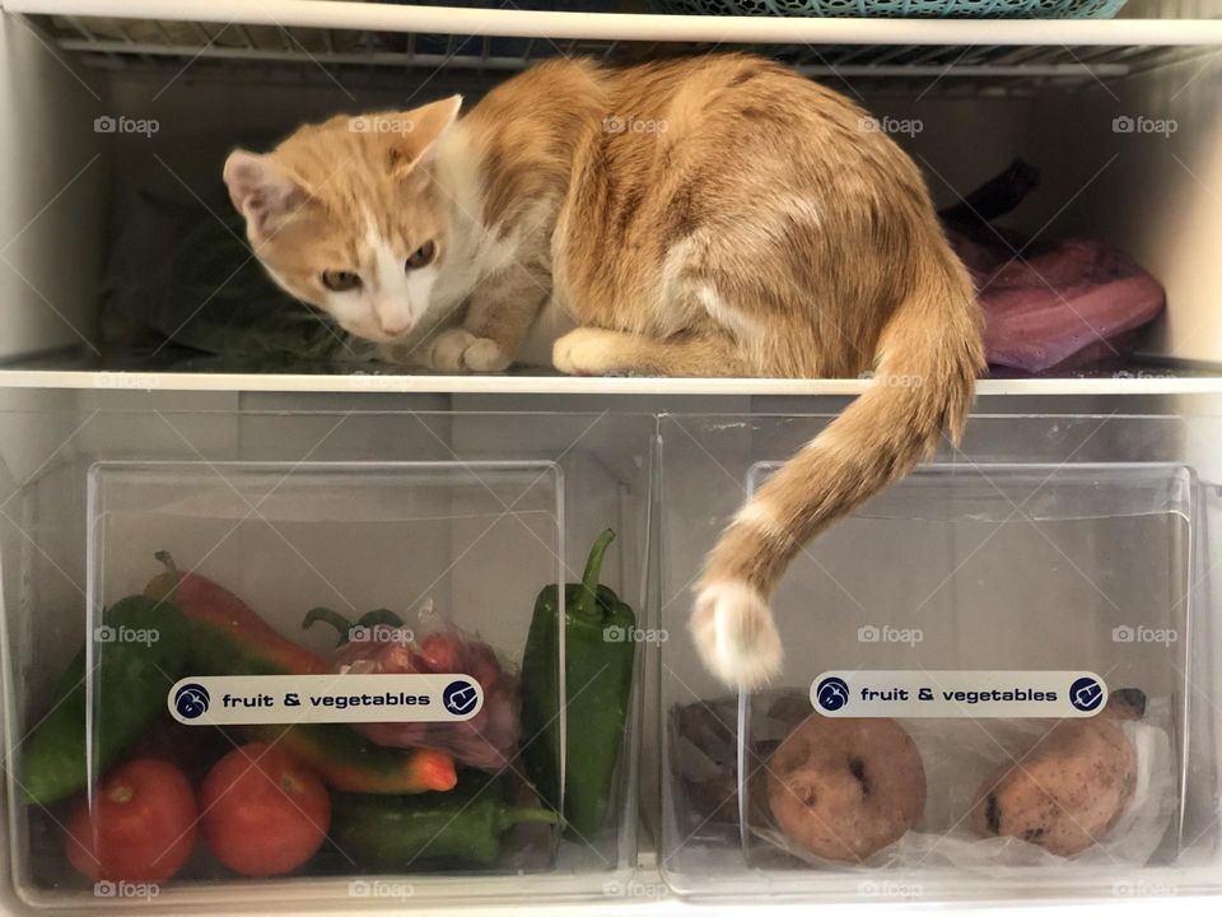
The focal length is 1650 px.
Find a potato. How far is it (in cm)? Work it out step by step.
Location: (1066, 783)
Endpoints: (982, 836), (1144, 704)
Apparent size = √((1144 - 982)² + (836 - 704)²) = 209 px
True size ≈ 9.0 cm
Depth = focal length · true size / apparent size = 1650 · 9.0 / 209 = 71.1 cm
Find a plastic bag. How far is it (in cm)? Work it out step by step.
Location: (945, 786)
Endpoints: (677, 774), (1174, 801)
Apparent size = √((1174 - 677)² + (801 - 774)²) = 498 px
True size ≈ 21.7 cm
Depth = focal length · true size / apparent size = 1650 · 21.7 / 498 = 71.9 cm
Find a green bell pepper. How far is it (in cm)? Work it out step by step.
Location: (583, 692)
Endpoints: (573, 829), (603, 531)
Apparent size = √((603 - 573)² + (829 - 531)²) = 300 px
True size ≈ 13.0 cm
Depth = focal length · true size / apparent size = 1650 · 13.0 / 300 = 71.5 cm
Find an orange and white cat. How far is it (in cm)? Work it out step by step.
Location: (647, 269)
Endpoints: (234, 152), (973, 381)
Apparent size = √((973 - 234)² + (381 - 152)²) = 774 px
True size ≈ 33.0 cm
Depth = focal length · true size / apparent size = 1650 · 33.0 / 774 = 70.3 cm
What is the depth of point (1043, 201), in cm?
85.0
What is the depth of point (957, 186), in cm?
85.1
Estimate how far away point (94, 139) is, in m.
0.791
